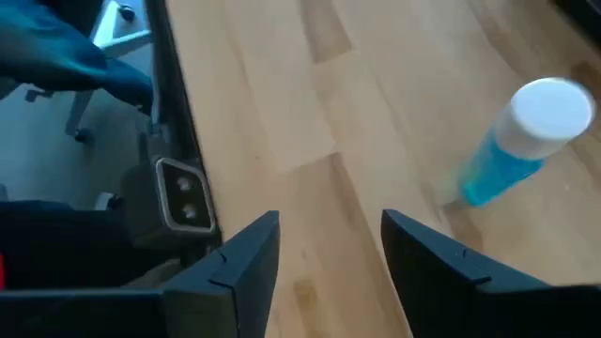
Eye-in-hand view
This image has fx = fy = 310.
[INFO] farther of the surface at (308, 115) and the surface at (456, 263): surface at (308, 115)
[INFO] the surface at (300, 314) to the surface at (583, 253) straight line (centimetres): 16
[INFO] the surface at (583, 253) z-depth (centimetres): 16
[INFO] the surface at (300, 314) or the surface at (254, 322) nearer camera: surface at (254, 322)
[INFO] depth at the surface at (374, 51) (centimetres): 21
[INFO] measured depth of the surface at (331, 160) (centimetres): 20
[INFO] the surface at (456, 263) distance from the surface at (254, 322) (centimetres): 5
